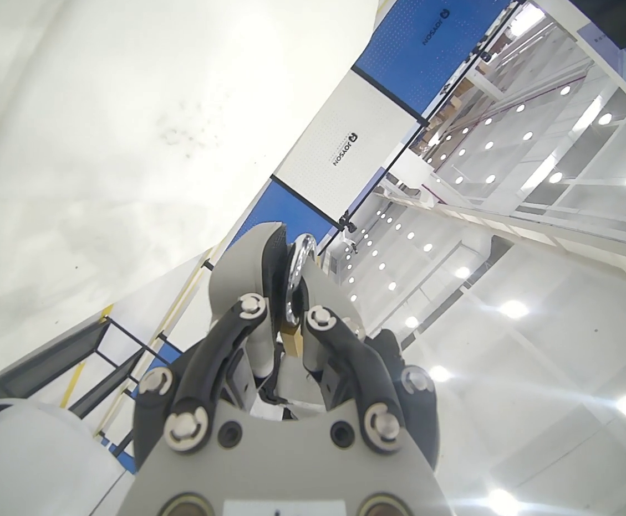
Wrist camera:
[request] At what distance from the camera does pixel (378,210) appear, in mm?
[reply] 9944 millimeters
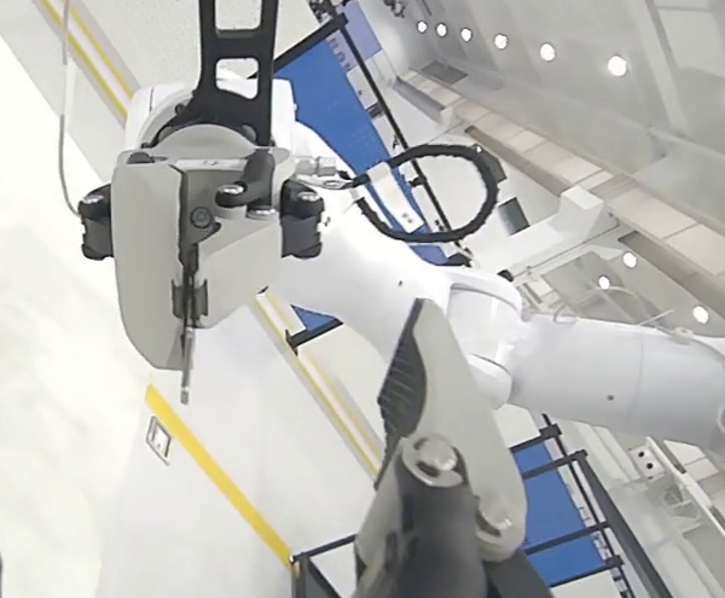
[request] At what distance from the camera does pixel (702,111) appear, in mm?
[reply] 6586 millimeters
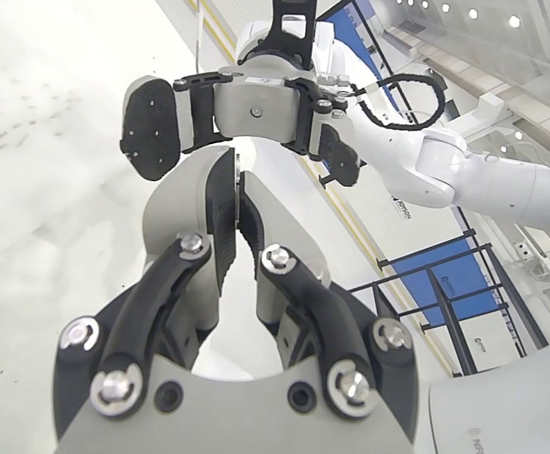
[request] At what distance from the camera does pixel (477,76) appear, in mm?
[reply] 6275 millimeters
